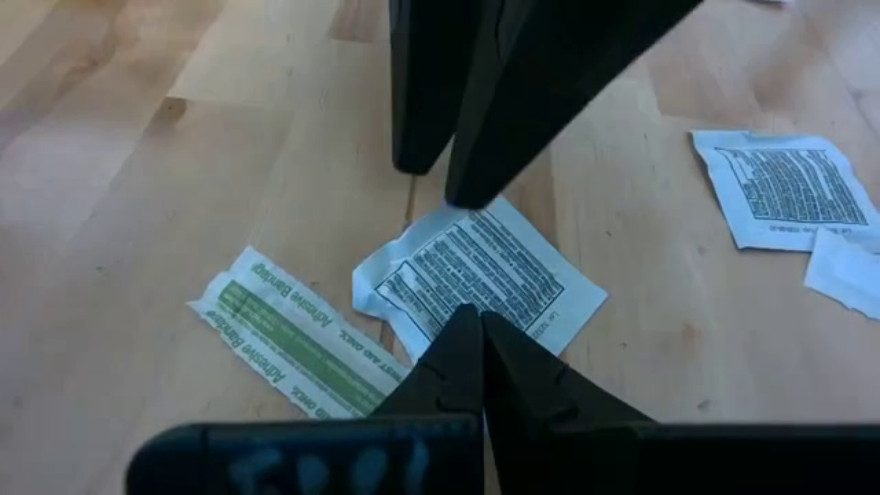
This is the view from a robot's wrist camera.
hey which is nearer the gripper tips, the white packet near (469, 256) or the green strip?
a. the green strip
b. the white packet
b
